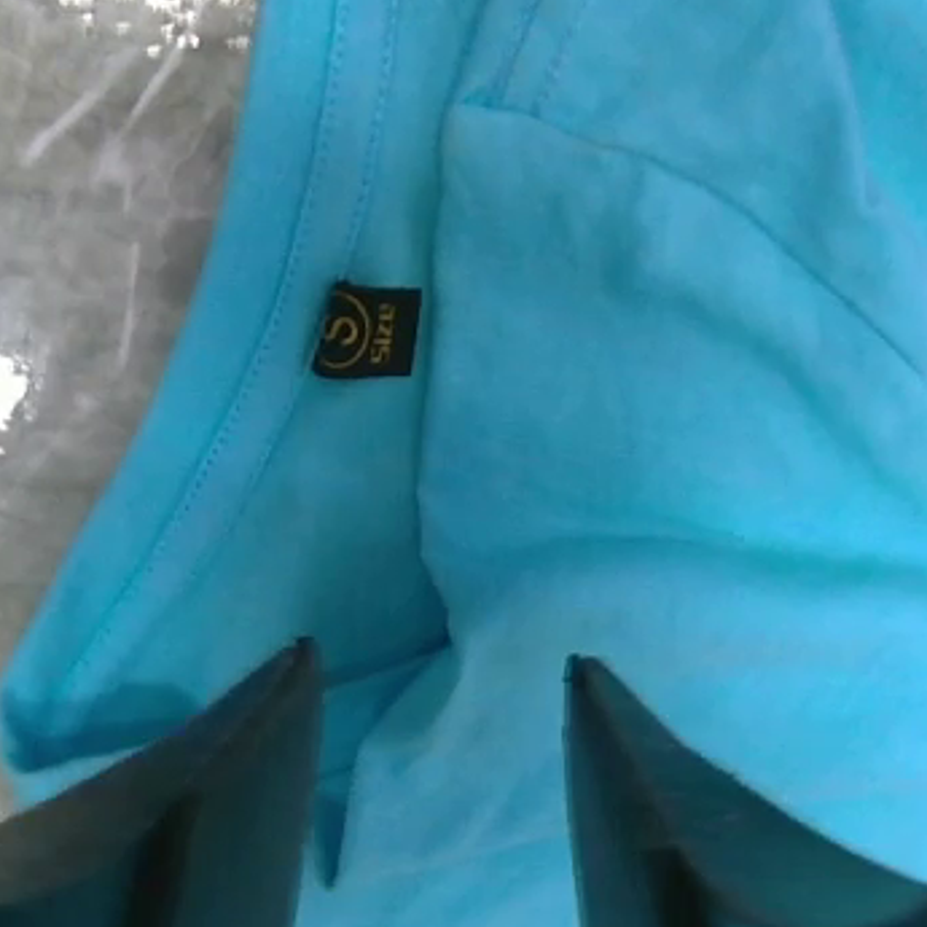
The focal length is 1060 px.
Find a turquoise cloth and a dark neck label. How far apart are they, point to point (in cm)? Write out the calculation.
Turquoise cloth: pixel (866, 396), depth ~ 20.7 cm
Dark neck label: pixel (369, 329), depth ~ 17.8 cm
Difference in the image plane ~ 9.5 cm
Depth difference = 20.7 - 17.8 = 2.9 cm
Total distance = sqrt(difference in the image plane**2 + depth difference**2) = sqrt(9.5**2 + 2.9**2) = 9.9 cm
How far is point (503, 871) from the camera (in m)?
0.236
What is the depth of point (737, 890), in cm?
6.9
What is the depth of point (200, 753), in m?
0.103
